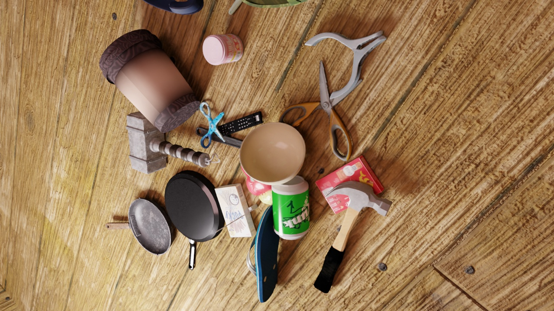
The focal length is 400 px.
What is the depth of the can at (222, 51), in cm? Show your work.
Edges: (202, 49), (243, 49)
Actual span across the line of sight ≈ 9.8 cm
Apparent span = 243 − 202 = 41 px
Distance from the camera = focal length × actual span ÷ apparent span = 400 × 9.8 ÷ 41 = 95.6 cm
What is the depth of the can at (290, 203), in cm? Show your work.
Edges: (295, 176), (297, 239)
Actual span across the line of sight ≈ 15.2 cm
Apparent span = √((297 − 295)² + (239 − 176)²) = 63 px
Distance from the camera = focal length × actual span ÷ apparent span = 400 × 15.2 ÷ 63 = 96.5 cm
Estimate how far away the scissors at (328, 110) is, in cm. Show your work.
Edges: (285, 109), (350, 158)
Actual span across the line of sight ≈ 17.8 cm
Apparent span = √((350 − 285)² + (158 − 109)²) = 81 px
Distance from the camera = focal length × actual span ÷ apparent span = 400 × 17.8 ÷ 81 = 87.9 cm
